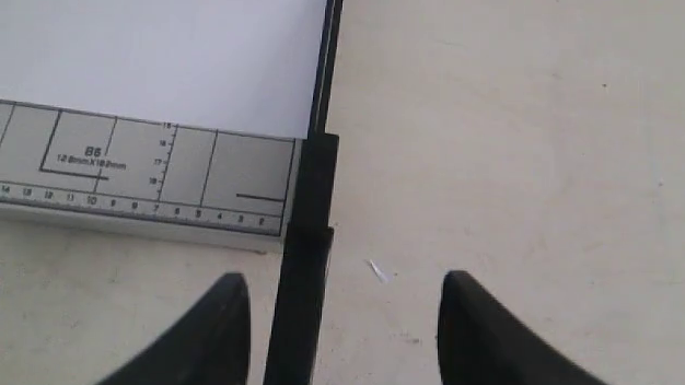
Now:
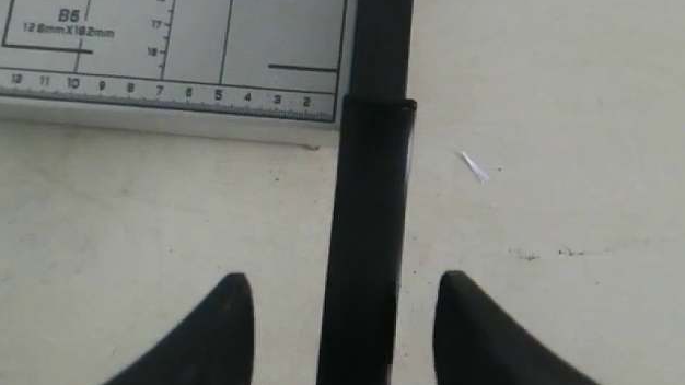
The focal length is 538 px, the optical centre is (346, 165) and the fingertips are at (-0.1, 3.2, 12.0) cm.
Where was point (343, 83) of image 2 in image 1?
[287, 211]
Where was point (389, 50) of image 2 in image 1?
[318, 192]
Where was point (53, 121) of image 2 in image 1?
[63, 225]
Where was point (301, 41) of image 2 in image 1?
[260, 179]
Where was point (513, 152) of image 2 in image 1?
[405, 262]
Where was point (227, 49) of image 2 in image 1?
[207, 182]
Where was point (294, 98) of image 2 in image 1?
[253, 219]
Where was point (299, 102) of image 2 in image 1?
[256, 221]
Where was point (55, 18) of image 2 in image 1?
[82, 152]
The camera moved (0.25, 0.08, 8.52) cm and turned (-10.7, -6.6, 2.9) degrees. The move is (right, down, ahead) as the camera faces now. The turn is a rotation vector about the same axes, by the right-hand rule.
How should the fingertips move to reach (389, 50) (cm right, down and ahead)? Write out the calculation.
In image 1: (318, 192)
Lens distortion: small
With the camera's turn undone = (318, 192) rotated by (10.7, 6.6, -2.9) degrees = (379, 91)
Shift in y = 91 - 50 = 41 px
Pixels from centre = 91 - 165 = -74 px
Depth = (focal length * move down - pixels from centre * move ahead) / shift = (538 * 0.08 - (-74) * 8.52) / 41 = (43.04 - (-630.48)) / 41 = 673.52 / 41 = 16.4 cm
Right of the camera = (x - centre x) * depth / focal length = (389 - 346) * 16.4 / 538 = 1.3 cm
Down from the camera = (y - centre y) * depth / focal length = (50 - 165) * 16.4 / 538 = -3.5 cm
From the fingertips = (right, down, depth) - fingertips = (1.3, -3.5, 16.4) - (-0.1, 3.2, 12.0) = (1.4, -6.7, 4.4) cm
If I closed now, would that point be between the fingertips? no
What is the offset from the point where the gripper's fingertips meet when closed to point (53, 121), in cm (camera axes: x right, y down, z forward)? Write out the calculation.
In image 1: (63, 225)
Lens distortion: small
With the camera's turn undone = (63, 225) rotated by (10.7, 6.6, -2.9) degrees = (140, 136)
Shift in x = 140 - 53 = 87 px
Pixels from centre = 140 - 346 = -206 px
Depth = (focal length * move right - pixels from centre * move ahead) / shift = (538 * 0.25 - (-206) * 8.52) / 87 = (134.5 - (-1755.12)) / 87 = 1889.62 / 87 = 21.7 cm
Right of the camera = (x - centre x) * depth / focal length = (53 - 346) * 21.7 / 538 = -11.8 cm
Down from the camera = (y - centre y) * depth / focal length = (121 - 165) * 21.7 / 538 = -1.8 cm
From the fingertips = (right, down, depth) - fingertips = (-11.8, -1.8, 21.7) - (-0.1, 3.2, 12.0) = (-11.7, -5.0, 9.7) cm
If I closed now, would that point be between the fingertips? no
